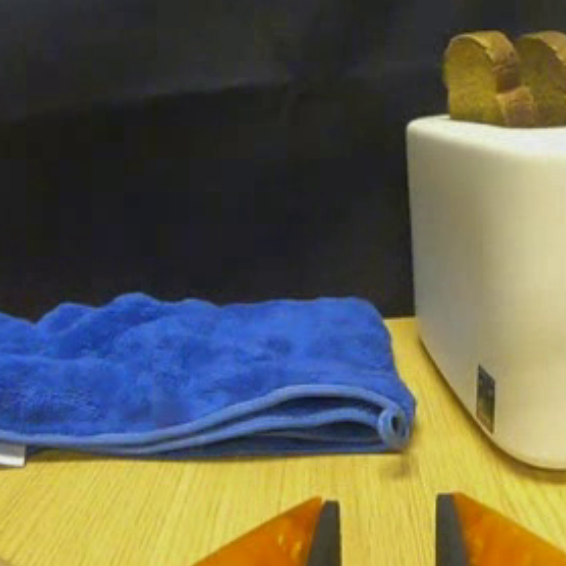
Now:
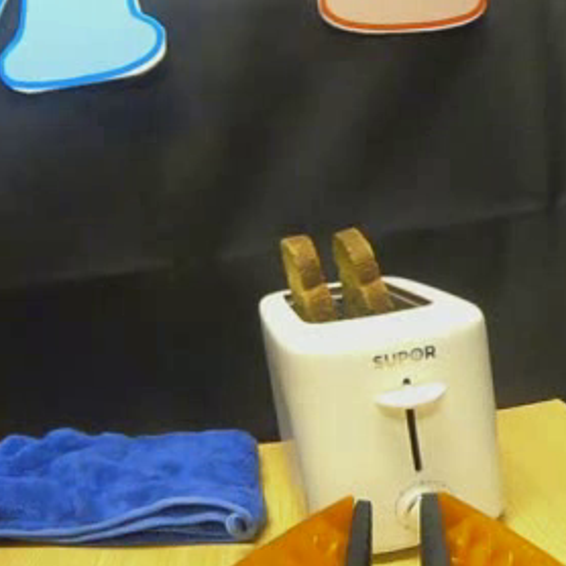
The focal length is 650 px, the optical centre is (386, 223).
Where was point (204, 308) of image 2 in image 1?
[327, 142]
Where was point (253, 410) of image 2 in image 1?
[377, 276]
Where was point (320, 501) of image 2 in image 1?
[521, 383]
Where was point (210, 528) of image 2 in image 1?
[346, 431]
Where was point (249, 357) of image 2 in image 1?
[386, 203]
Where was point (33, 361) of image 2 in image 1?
[101, 208]
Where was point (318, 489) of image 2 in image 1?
[518, 369]
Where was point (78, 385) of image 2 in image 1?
[157, 240]
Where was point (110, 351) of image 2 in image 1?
[204, 195]
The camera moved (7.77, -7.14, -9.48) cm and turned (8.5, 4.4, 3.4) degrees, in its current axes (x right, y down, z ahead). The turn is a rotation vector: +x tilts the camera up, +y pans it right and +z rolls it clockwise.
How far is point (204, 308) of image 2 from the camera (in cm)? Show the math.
Same point in image 1: (327, 142)
Lens distortion: too large to triangulate
Depth by eye ≈ 50.5 cm
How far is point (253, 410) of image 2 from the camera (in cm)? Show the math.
Same point in image 1: (377, 276)
Lens distortion: too large to triangulate
Depth by eye ≈ 51.6 cm
